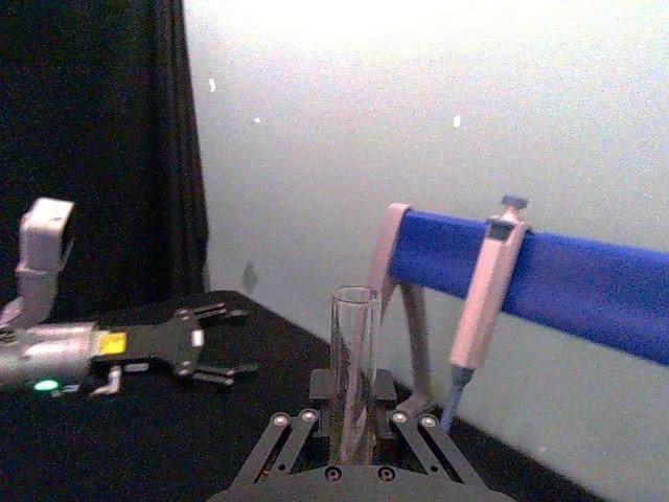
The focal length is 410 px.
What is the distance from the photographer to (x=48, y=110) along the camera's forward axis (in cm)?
81.2

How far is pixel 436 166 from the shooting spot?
0.503m

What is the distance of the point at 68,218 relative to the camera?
0.995 ft

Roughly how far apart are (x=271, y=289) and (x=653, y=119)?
2.196 feet

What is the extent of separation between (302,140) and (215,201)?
364 millimetres

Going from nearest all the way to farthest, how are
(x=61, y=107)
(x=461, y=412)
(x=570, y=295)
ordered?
(x=570, y=295) < (x=461, y=412) < (x=61, y=107)

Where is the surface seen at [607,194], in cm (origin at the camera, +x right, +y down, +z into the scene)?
(24.9, -5.2, 36.9)

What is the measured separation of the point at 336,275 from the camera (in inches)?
26.84

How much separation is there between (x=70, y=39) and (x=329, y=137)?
60.2 centimetres

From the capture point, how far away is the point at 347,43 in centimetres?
58.2

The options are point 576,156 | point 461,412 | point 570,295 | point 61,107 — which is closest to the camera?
point 570,295

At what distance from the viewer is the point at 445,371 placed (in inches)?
20.99

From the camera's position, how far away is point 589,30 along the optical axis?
0.360m

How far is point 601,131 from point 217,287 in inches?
34.77

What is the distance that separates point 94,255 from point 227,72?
1.630 feet

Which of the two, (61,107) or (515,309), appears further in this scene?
(61,107)

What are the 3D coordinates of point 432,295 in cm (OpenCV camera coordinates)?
(13.0, 5.7, 53.5)

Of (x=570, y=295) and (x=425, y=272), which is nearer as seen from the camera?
(x=570, y=295)

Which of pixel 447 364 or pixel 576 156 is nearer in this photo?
pixel 576 156

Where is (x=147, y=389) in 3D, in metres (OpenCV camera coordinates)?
(-0.252, 0.189, 0.560)

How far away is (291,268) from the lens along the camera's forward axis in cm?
77.9

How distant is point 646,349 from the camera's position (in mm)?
257

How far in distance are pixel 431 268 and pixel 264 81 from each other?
535 millimetres
